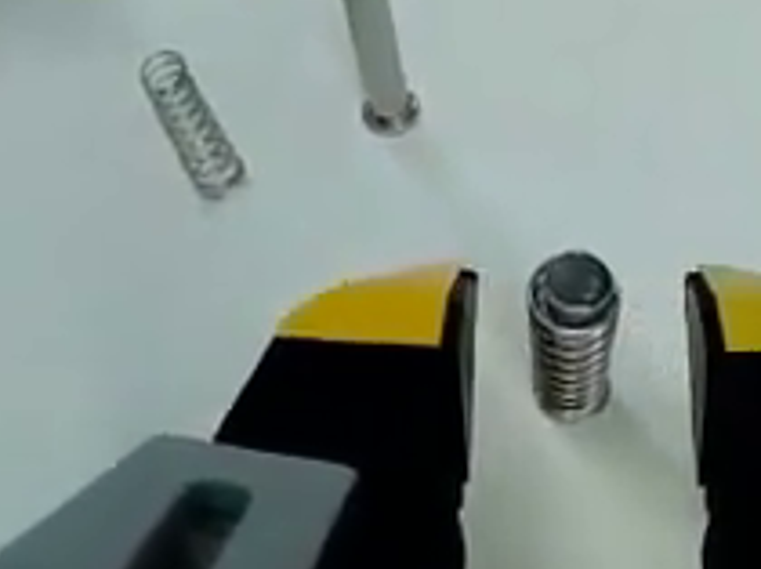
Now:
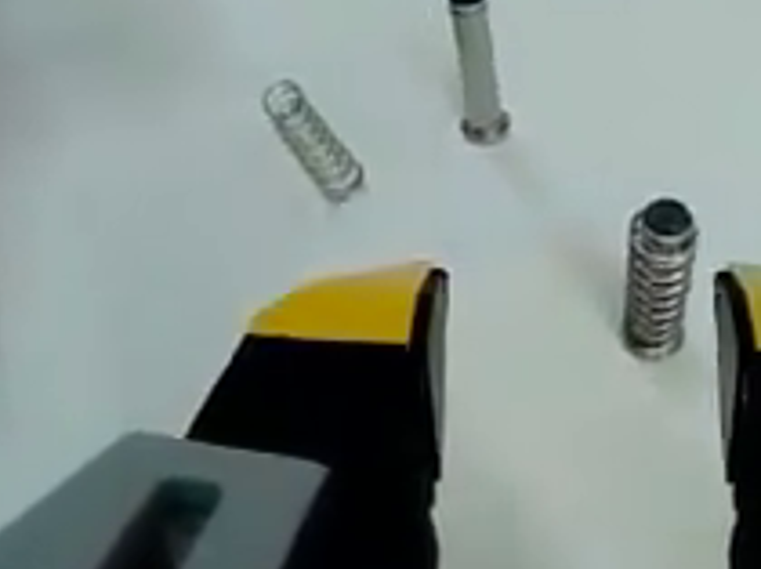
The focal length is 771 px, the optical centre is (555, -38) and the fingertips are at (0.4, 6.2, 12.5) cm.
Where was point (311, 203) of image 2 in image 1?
[187, 198]
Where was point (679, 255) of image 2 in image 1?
[592, 327]
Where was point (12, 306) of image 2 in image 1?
out of view
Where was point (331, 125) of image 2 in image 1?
[212, 106]
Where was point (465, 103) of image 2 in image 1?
[365, 84]
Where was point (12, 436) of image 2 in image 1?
out of view
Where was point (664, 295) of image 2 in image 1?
[577, 359]
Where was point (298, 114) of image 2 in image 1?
[179, 91]
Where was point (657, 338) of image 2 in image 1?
[573, 401]
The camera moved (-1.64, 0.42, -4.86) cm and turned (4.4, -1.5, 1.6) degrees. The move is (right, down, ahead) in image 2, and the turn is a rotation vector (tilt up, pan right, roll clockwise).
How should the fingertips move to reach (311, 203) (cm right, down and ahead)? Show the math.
Match in image 1: (187, 198)
Lens distortion: too large to triangulate
Depth ≈ 24.2 cm
Right of the camera ≈ -8.2 cm
Down from the camera ≈ 8.2 cm
Offset = (right, down, depth) - fingertips = (-8.2, 8.2, 24.2) - (0.4, 6.2, 12.5) = (-8.6, 2.0, 11.7) cm
Would the fingertips close on that exact spot? no
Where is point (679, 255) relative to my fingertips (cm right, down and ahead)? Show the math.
Match in image 1: (592, 327)
Lens distortion: noticeable, but triangulation still works here
With the camera's turn undone = (592, 327) rotated by (-4.4, 1.5, -1.6) degrees = (626, 402)
Parallax in y = 402 - 255 = 147 px
Pixels from centre = 402 - (-38) = 440 px
Depth = (focal length * move down - pixels from centre * move ahead) / parallax = (771 * 0.42 - 440 * (-4.86)) / 147 = (323.82 - (-2138.4)) / 147 = 2462.22 / 147 = 16.7 cm
Right of the camera ≈ 2.9 cm
Down from the camera ≈ 6.8 cm
Offset = (right, down, depth) - fingertips = (2.9, 6.8, 16.7) - (0.4, 6.2, 12.5) = (2.5, 0.6, 4.2) cm
Would the fingertips close on that exact spot? no
